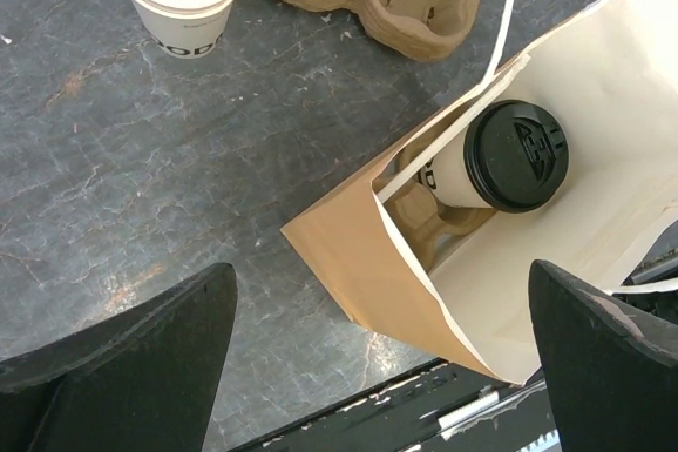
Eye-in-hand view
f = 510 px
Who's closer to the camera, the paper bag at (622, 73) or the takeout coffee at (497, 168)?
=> paper bag
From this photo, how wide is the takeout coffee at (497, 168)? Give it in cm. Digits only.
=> 10
